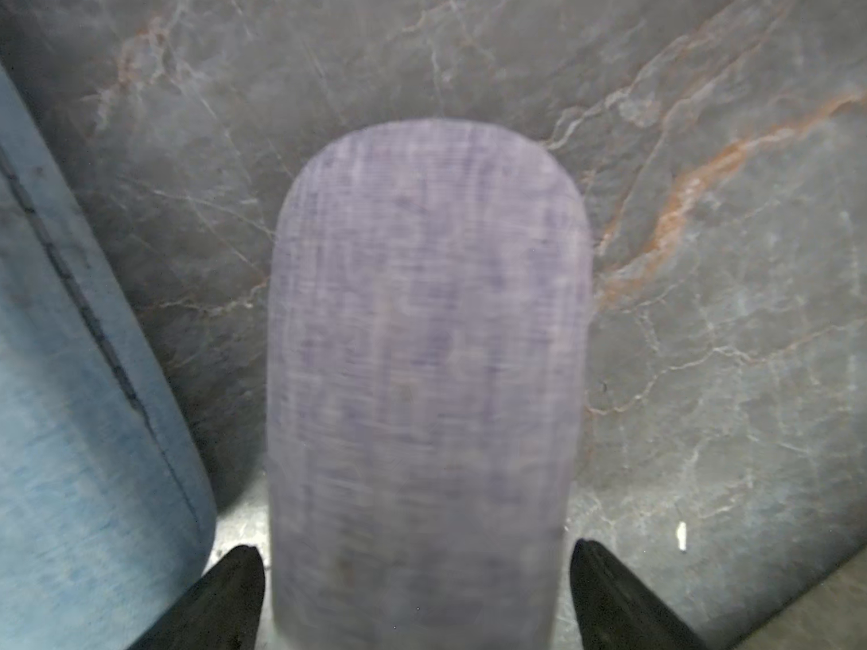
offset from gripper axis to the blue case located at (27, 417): 7.1 centimeters to the left; 4.5 centimeters up.
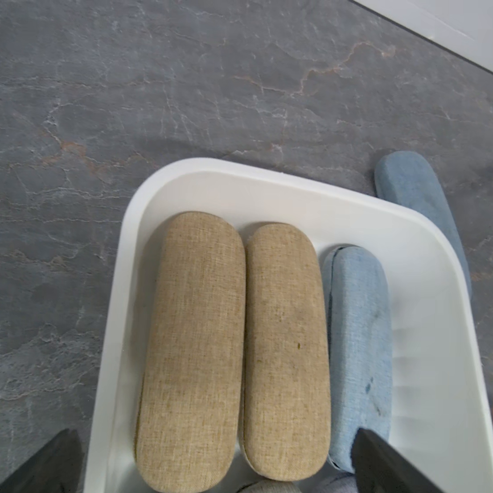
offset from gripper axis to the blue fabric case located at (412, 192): 18.8 centimeters to the right; 2.0 centimeters up.
